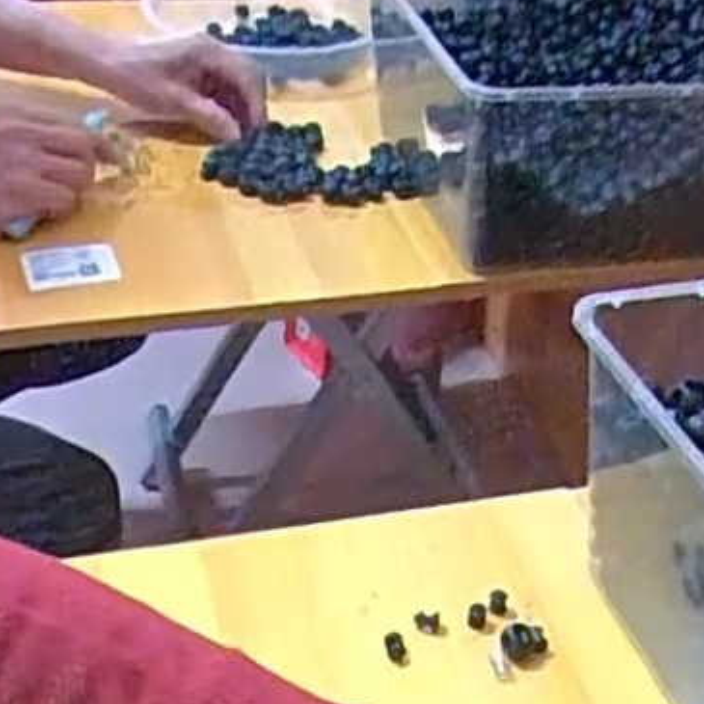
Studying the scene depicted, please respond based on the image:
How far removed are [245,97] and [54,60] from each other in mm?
163

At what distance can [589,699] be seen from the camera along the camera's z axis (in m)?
0.509

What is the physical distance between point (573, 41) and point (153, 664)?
77.3 cm

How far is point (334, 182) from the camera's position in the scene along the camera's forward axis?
911 mm

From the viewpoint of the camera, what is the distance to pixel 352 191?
2.989 ft

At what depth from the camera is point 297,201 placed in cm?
89.7

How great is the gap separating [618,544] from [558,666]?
3.05 inches

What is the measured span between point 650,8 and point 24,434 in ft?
2.062

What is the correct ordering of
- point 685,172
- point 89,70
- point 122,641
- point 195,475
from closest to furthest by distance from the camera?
1. point 122,641
2. point 685,172
3. point 89,70
4. point 195,475

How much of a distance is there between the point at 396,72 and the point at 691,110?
1.151 ft

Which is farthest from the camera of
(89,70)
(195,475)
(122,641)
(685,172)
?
(195,475)

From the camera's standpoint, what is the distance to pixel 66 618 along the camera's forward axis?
345 millimetres

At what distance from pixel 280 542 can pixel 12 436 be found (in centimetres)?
43.4

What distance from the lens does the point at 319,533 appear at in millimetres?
586

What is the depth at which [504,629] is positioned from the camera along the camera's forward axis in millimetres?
535

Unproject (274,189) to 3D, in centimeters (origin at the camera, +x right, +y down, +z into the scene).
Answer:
(-5.8, -12.3, 89.8)

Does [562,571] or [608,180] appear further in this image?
[608,180]

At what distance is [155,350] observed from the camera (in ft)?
4.240

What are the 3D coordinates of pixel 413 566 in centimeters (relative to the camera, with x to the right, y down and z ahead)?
(3.0, 10.5, 56.3)

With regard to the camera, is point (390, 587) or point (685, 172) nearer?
point (390, 587)

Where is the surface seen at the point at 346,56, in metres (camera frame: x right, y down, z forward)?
(-0.004, -0.272, 1.088)

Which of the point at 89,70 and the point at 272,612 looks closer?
the point at 272,612

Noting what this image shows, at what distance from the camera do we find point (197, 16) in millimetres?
1244
